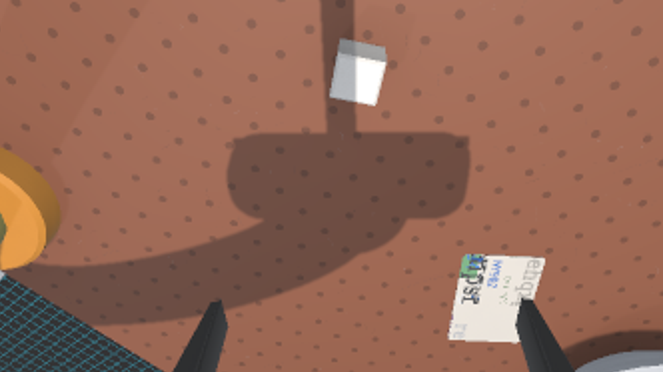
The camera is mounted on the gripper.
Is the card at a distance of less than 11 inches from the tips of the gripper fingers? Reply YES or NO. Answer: YES
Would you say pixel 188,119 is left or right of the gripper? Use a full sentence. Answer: Horizontally, pixel 188,119 is offset from the gripper to the left.
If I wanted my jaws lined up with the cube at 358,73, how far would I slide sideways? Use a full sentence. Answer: Measured sideways from the fingers, the position of the cube at 358,73 is 0.2 inches left.
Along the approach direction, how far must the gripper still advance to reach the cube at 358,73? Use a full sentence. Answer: Depth-wise, along the approach, the cube at 358,73 lies in front of the fingers by 4.9 inches.
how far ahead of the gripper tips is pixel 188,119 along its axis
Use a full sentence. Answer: In the pointing direction, the distance still to close between the jaws and pixel 188,119 is 5.8 inches.
